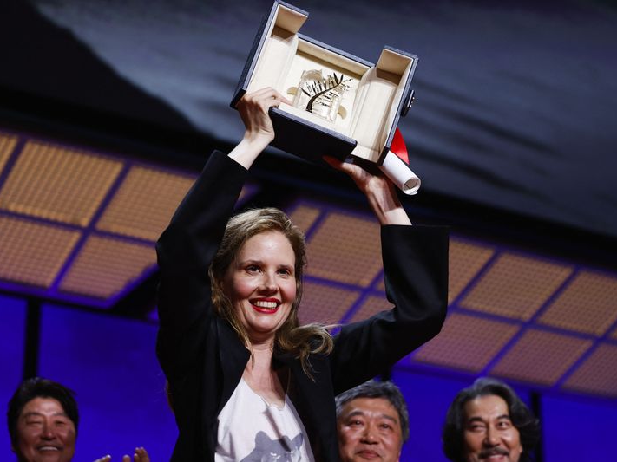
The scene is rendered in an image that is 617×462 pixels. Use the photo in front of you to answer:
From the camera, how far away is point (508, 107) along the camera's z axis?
31.1ft

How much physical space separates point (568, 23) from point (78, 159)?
314 centimetres

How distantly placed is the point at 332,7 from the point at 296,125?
16.1 feet

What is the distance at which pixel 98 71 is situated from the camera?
775 centimetres

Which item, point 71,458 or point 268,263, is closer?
point 268,263

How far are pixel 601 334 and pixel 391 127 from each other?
240 inches

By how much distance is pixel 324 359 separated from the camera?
401cm

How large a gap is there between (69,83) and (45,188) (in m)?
0.43

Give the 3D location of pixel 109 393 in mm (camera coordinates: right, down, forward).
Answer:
(-823, 672, 8455)

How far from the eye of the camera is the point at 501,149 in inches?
367

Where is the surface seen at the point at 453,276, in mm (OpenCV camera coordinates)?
(663, 210, 9334)

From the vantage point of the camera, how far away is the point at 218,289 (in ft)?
13.1

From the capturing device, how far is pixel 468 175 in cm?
904

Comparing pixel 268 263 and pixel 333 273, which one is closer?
pixel 268 263

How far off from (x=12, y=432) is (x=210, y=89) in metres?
2.12

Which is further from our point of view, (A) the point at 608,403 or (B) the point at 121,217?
(A) the point at 608,403

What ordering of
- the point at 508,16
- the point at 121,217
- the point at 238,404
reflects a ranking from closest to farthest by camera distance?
the point at 238,404 < the point at 121,217 < the point at 508,16

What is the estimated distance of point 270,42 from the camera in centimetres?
425

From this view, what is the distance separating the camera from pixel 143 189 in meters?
7.97

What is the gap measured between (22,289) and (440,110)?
2.03 m

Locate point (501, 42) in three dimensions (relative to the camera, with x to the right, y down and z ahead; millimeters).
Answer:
(913, -892, 9669)

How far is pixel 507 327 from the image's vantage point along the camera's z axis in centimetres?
979

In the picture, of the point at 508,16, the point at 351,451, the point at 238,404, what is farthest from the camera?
the point at 508,16
